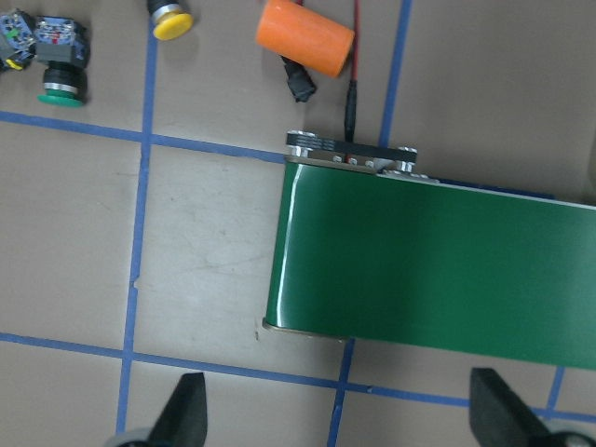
Query: Determine the axial distance between the fingertips and the orange cylinder at x=292, y=32. Round it.
Result: 10 inches forward.
Query: What left-right and up-down translation of the end effector aligns it with the orange cylinder at x=292, y=32, leaving depth alone? Round it.
Result: Move 1 inch to the left and 8 inches up.
